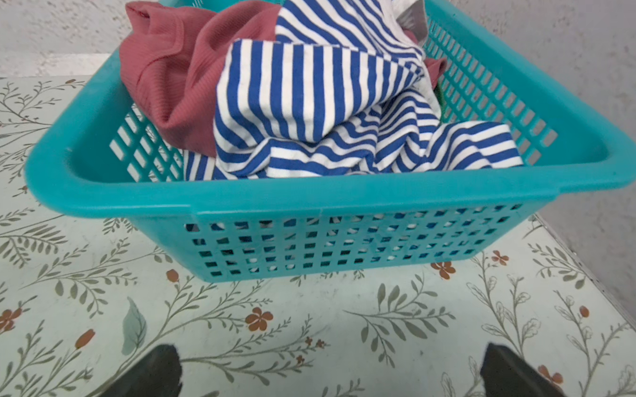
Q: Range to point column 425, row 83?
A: 8.7 inches
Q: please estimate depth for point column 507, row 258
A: 9.0 inches
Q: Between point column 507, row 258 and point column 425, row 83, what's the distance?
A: 5.3 inches
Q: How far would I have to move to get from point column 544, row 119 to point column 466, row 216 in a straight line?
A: 3.3 inches
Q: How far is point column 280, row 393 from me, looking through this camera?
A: 6.6 inches
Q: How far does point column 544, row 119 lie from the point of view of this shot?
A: 7.1 inches
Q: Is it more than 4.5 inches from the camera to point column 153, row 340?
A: yes
